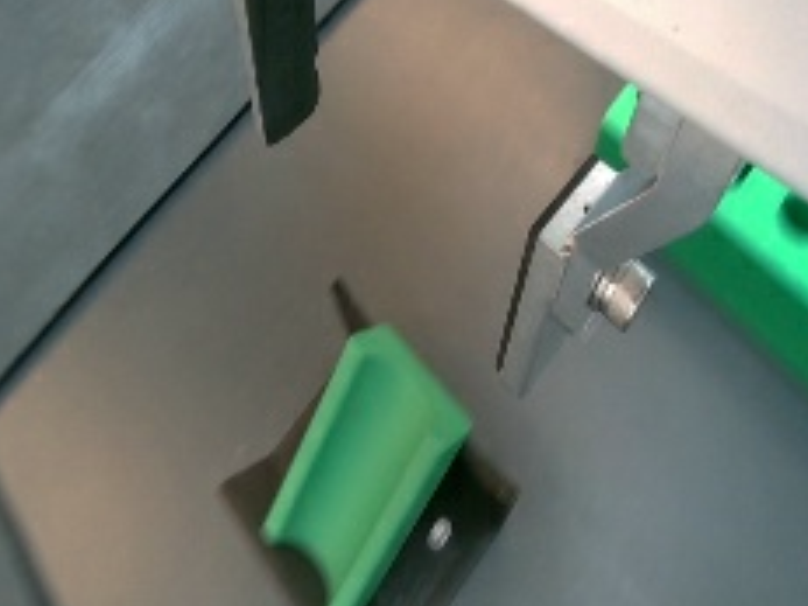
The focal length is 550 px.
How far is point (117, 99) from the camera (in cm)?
37.9
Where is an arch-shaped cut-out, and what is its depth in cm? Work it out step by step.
Position in the image: (383, 432)
Opposite edges: (302, 446), (419, 516)
Size in pixels = sqrt((419 - 302)**2 + (516 - 446)**2) = 136 px
Real size ~ 6.3 cm
Depth = focal length * real size / size in pixels = 550 * 6.3 / 136 = 25.5 cm
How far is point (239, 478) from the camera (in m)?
0.309
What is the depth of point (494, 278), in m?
0.352
